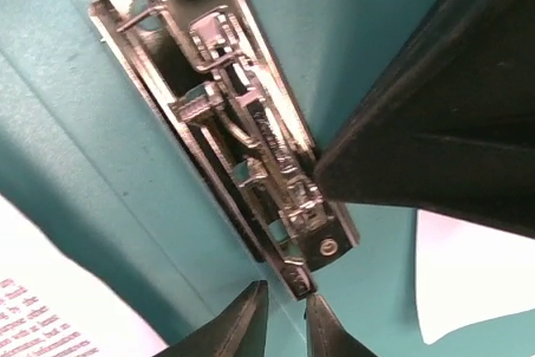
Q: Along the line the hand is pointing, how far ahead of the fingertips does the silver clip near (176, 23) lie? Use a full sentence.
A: The axial distance from the jaws to the silver clip is 1.1 in.
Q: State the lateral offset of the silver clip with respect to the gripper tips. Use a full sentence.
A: For the fingers to line up with the silver clip, the hand should shift 0.9 in left.
